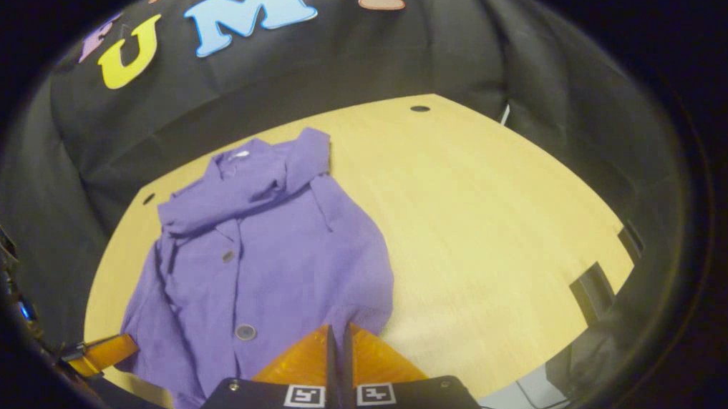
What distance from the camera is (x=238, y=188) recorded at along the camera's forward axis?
0.32 meters

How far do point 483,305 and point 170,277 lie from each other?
387 mm

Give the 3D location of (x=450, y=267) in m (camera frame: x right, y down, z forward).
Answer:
(0.095, 0.075, 0.227)

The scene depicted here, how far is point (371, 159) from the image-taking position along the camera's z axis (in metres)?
0.41

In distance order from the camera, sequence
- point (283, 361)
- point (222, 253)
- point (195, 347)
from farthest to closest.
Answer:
point (222, 253) → point (195, 347) → point (283, 361)

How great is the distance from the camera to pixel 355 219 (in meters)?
0.27

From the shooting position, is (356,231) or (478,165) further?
(478,165)

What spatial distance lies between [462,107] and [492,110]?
18.1cm

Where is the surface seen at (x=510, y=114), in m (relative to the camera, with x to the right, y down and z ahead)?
(0.515, -0.365, 0.627)

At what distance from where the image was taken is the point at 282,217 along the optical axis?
12.12 inches

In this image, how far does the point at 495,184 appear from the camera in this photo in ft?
1.05

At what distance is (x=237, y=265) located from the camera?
0.780ft

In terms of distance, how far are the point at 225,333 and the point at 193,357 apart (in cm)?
5.9

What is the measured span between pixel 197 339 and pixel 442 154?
0.48 meters

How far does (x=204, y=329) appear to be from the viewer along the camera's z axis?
0.550ft

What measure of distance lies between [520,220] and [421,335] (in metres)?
0.21

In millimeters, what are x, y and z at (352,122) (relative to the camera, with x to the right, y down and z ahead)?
(-25, -244, 567)

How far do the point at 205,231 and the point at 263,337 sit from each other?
22.2cm

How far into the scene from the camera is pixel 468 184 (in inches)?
12.94

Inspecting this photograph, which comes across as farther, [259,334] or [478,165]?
[478,165]

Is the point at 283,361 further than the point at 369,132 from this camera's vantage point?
No

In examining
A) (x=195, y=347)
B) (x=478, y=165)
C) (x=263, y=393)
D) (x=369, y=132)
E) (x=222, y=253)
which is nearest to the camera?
(x=263, y=393)

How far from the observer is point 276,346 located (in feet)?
0.53
